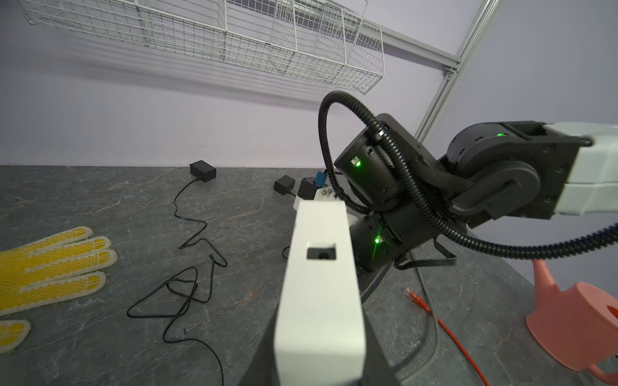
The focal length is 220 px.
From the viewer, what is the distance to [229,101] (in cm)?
54.4

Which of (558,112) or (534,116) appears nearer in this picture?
(558,112)

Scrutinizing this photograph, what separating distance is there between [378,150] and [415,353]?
0.328 metres

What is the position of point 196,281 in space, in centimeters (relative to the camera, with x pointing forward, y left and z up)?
(33.9, 18.1, -13.4)

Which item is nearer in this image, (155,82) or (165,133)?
(155,82)

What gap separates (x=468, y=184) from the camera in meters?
0.174

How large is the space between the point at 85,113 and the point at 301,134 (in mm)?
490

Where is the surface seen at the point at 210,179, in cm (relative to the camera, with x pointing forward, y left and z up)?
(53.6, 25.3, 2.5)

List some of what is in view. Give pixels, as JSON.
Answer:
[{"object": "switch", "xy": [308, 189]}]

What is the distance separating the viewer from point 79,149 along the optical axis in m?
0.465

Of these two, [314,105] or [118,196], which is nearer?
[118,196]

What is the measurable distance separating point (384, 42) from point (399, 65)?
12.3 cm

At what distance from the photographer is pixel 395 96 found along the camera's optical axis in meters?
0.749

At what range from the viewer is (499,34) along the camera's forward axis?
0.671 meters

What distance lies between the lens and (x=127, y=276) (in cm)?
32.0

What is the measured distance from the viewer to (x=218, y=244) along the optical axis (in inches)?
15.89

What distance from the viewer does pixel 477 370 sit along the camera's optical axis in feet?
1.122

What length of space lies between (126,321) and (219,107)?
0.437m
